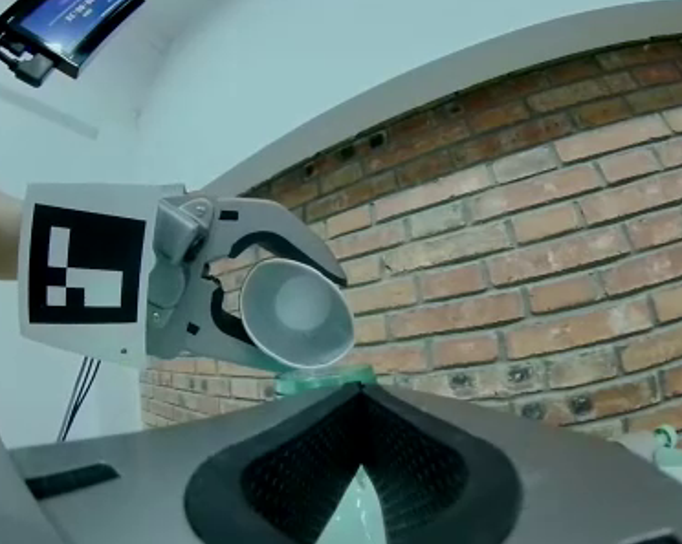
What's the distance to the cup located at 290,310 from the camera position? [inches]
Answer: 7.9 inches
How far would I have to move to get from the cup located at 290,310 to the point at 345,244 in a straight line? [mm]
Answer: 395 millimeters
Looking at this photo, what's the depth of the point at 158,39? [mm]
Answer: 1434 millimeters
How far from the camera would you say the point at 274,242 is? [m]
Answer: 0.196 meters
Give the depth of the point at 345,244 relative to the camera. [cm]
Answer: 58.3 centimeters
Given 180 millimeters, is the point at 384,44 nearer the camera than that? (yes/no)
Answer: no
